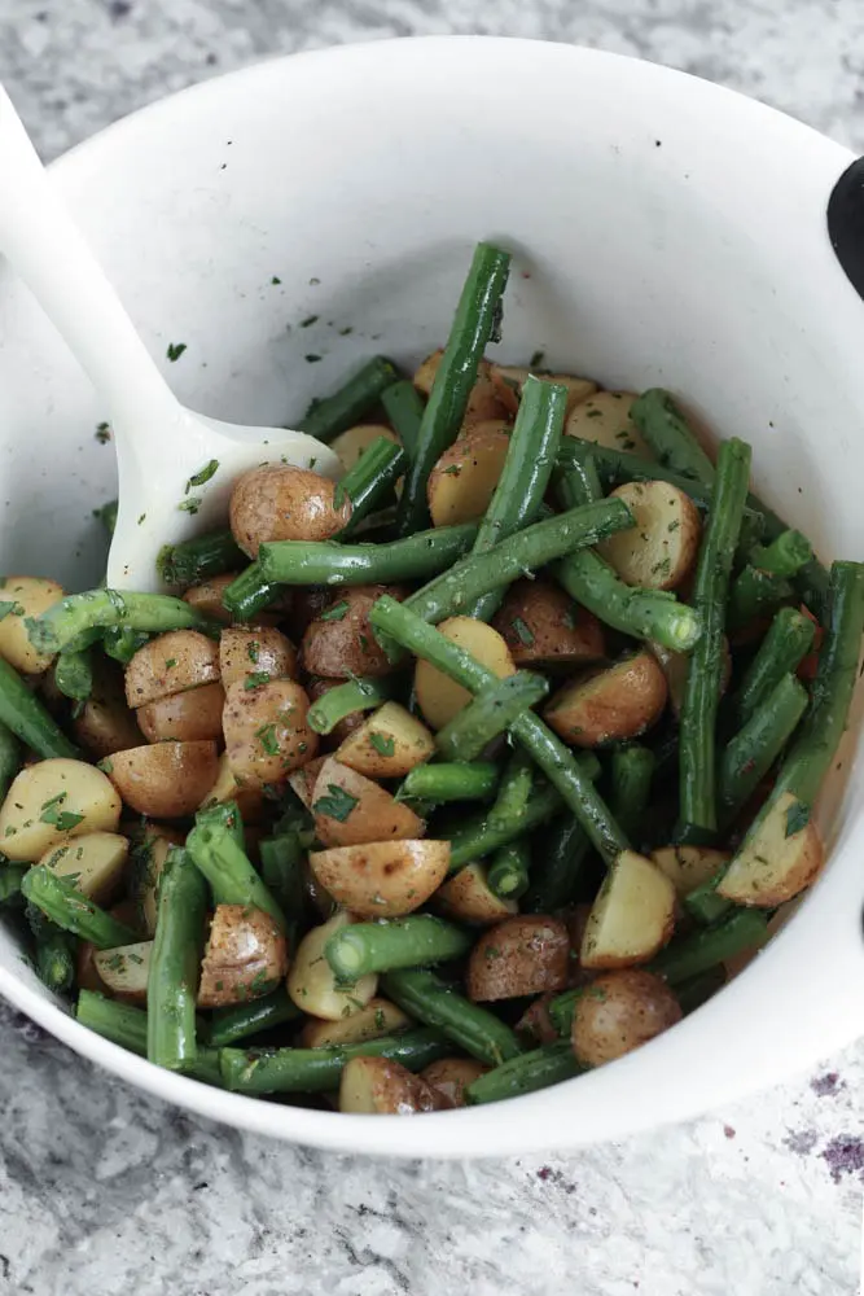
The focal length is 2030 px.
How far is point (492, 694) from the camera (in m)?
0.462
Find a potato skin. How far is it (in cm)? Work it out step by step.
Location: (609, 703)
Edge pixels: (551, 727), (665, 678)
Apparent size = √((665 − 551)² + (727 − 678)²) = 124 px
Physical size ≈ 2.9 cm
Depth = focal length × physical size ÷ apparent size = 2030 × 2.9 ÷ 124 = 47.5 cm
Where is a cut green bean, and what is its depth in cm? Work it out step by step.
Location: (710, 639)
Edge pixels: (691, 833), (733, 437)
Apparent size = √((733 − 691)² + (833 − 437)²) = 398 px
Physical size ≈ 9.4 cm
Depth = focal length × physical size ÷ apparent size = 2030 × 9.4 ÷ 398 = 47.9 cm
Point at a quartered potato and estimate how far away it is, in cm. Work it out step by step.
Location: (382, 875)
Edge pixels: (316, 879), (446, 871)
Apparent size = √((446 − 316)² + (879 − 871)²) = 130 px
Physical size ≈ 2.9 cm
Depth = focal length × physical size ÷ apparent size = 2030 × 2.9 ÷ 130 = 45.3 cm
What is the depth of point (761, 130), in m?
0.474
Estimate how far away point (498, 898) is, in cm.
47.1
